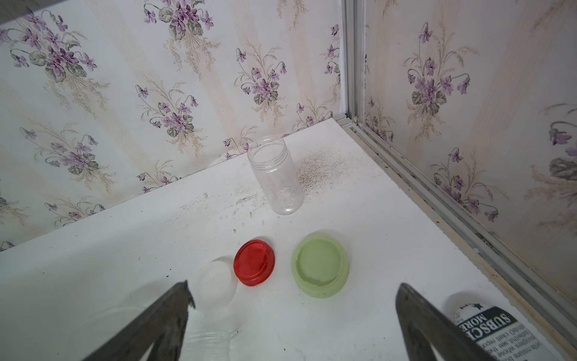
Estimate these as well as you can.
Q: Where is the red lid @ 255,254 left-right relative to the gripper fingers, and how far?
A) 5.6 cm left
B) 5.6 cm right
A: A
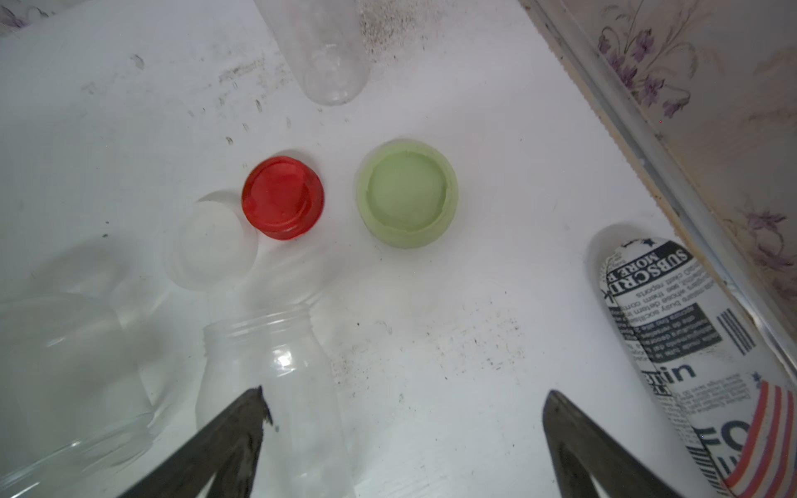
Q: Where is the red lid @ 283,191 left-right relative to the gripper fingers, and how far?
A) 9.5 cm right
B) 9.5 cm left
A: B
